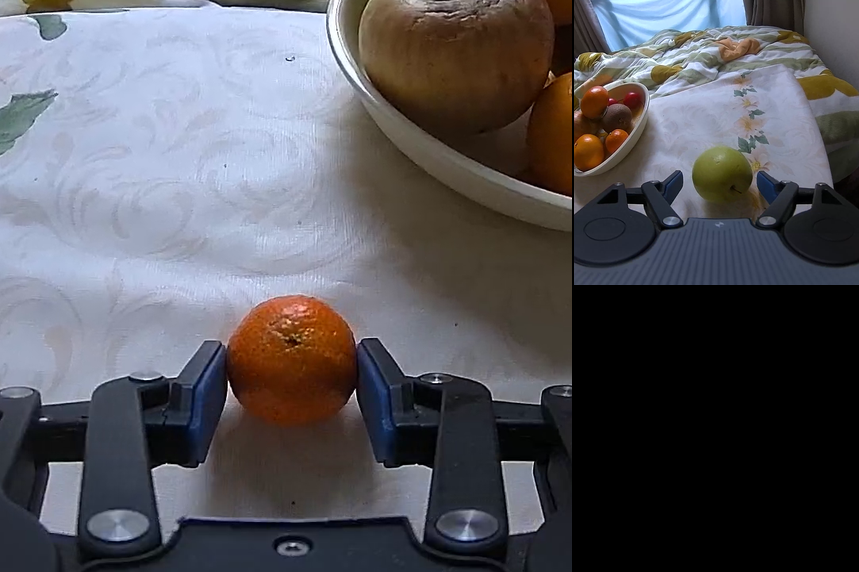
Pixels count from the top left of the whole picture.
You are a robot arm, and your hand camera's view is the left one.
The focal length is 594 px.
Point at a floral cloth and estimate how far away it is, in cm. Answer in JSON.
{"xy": [150, 175], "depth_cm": 22.1}
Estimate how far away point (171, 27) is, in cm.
28.8
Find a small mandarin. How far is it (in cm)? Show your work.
Position in the image: (293, 359)
Edge pixels: (287, 295), (296, 426)
Apparent size = √((296 - 287)² + (426 - 295)²) = 131 px
Actual size ≈ 3.3 cm
Depth = focal length · actual size / apparent size = 594 · 3.3 / 131 = 15.0 cm
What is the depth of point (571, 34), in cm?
22.5
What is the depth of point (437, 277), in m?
0.19
